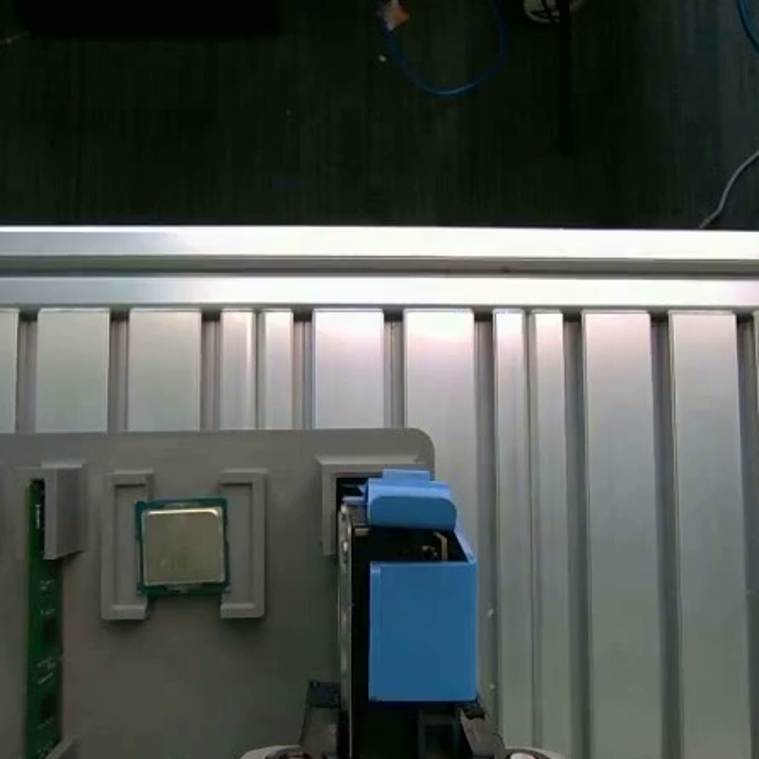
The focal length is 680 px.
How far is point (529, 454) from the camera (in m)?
0.294
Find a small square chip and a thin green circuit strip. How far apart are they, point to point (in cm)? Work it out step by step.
Small square chip: pixel (181, 533), depth ~ 26.5 cm
Thin green circuit strip: pixel (45, 587), depth ~ 25.8 cm
Gap across the image ~ 5.5 cm
Depth gap = 26.5 - 25.8 = 0.7 cm
Distance = sqrt(gap across the image**2 + depth gap**2) = sqrt(5.5**2 + 0.7**2) = 5.5 cm
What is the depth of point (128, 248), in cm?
29.1
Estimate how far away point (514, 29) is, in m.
1.153
